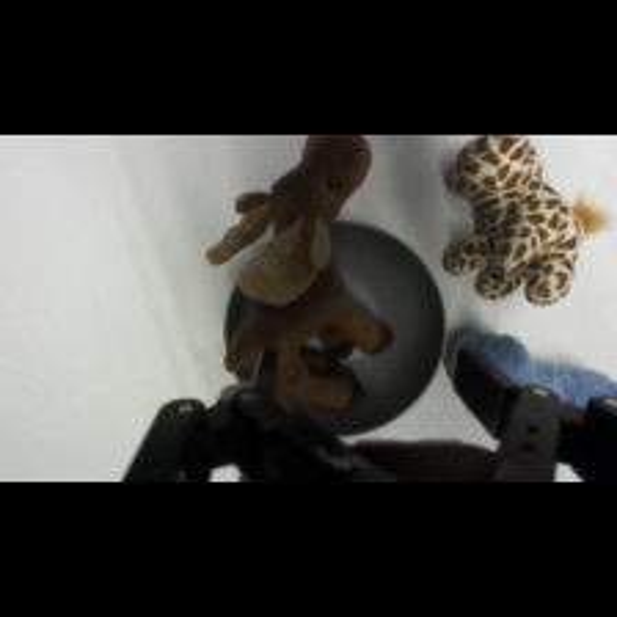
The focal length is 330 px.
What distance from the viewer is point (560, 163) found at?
301 mm

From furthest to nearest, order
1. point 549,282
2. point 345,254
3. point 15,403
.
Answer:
point 15,403
point 345,254
point 549,282

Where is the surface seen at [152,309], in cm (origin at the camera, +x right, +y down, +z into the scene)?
(-15.0, -0.3, 31.9)

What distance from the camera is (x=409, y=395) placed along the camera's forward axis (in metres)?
0.281

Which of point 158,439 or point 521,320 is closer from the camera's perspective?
point 158,439

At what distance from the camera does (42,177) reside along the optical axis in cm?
30.2

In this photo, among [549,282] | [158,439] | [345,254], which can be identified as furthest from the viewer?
[345,254]

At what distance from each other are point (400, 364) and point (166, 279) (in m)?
0.231

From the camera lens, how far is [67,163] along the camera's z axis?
30.1 centimetres

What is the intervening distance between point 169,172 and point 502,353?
324 mm

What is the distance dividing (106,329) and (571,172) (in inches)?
18.01

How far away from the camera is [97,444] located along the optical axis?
33.8 cm

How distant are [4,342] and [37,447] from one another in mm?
111

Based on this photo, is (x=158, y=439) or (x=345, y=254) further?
(x=345, y=254)

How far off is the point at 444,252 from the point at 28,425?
443 millimetres

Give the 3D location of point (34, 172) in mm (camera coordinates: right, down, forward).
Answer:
(-249, -128, 302)

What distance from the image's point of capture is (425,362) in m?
0.278

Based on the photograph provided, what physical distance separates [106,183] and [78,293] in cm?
10.6

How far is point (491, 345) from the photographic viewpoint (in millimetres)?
270

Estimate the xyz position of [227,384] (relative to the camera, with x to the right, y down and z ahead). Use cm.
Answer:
(-8.1, 7.1, 32.8)

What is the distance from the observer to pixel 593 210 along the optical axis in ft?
1.005

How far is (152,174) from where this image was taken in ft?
0.990

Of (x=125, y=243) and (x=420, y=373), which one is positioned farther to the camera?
(x=125, y=243)
